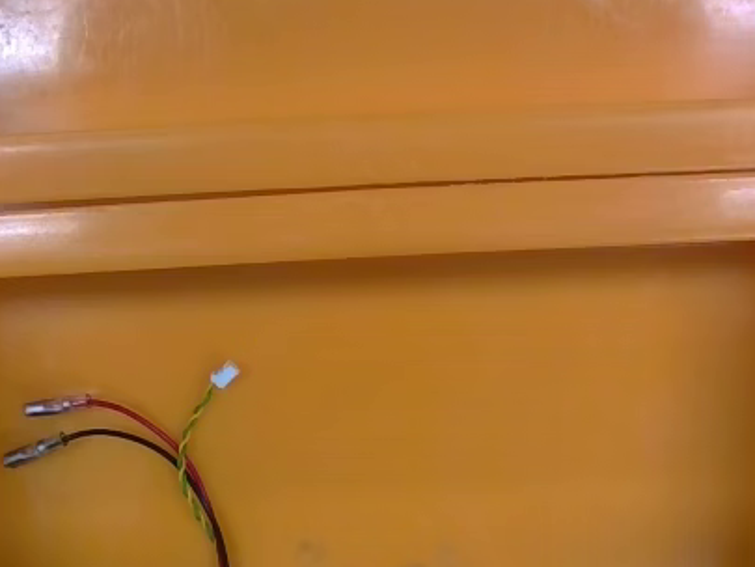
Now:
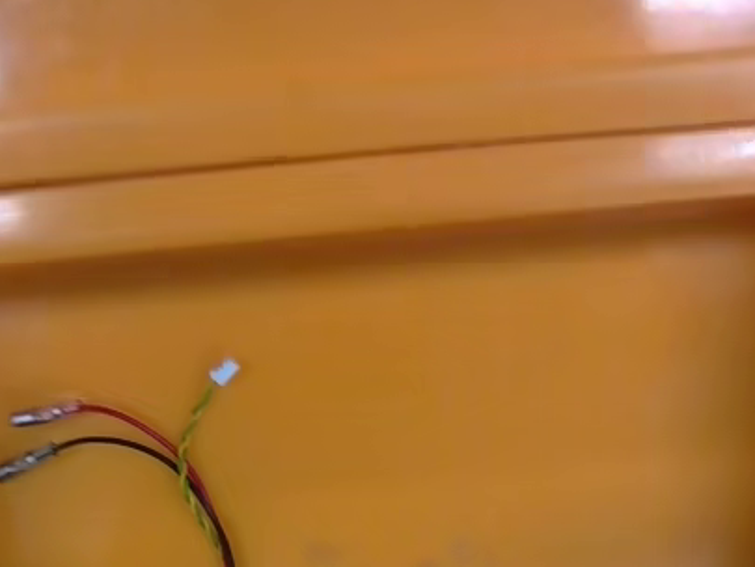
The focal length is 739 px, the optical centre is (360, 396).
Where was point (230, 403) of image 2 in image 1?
[229, 404]
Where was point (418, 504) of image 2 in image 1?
[405, 510]
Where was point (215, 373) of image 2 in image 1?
[215, 377]
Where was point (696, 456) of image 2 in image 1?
[681, 479]
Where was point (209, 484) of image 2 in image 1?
[206, 479]
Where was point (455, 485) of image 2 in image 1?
[442, 494]
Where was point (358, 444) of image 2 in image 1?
[350, 450]
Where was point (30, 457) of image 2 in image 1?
[41, 446]
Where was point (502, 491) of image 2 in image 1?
[487, 502]
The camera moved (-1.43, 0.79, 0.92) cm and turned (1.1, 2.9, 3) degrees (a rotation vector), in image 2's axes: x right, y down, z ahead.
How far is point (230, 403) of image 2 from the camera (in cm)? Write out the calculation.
In image 1: (229, 404)
Lens distortion: small
Corrected for the turn = (229, 404) rotated by (-1.1, -2.9, -3) degrees = (191, 426)
Parallax in x = 191 - 230 = -39 px
Pixels from centre = 191 - 360 = -169 px
Depth = (focal length * move right - pixels from centre * move ahead) / parallax = (739 * (-1.43) - (-169) * 0.92) / (-39) = (-1056.77 - (-155.48)) / (-39) = -901.29 / (-39) = 23.1 cm
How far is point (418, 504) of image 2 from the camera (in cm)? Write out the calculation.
In image 1: (405, 510)
Lens distortion: small
Corrected for the turn = (405, 510) rotated by (-1.1, -2.9, -3) degrees = (374, 523)
Parallax in x = 374 - 418 = -44 px
Pixels from centre = 374 - 360 = 14 px
Depth = (focal length * move right - pixels from centre * move ahead) / parallax = (739 * (-1.43) - 14 * 0.92) / (-44) = (-1056.77 - 12.88) / (-44) = -1069.65 / (-44) = 24.3 cm
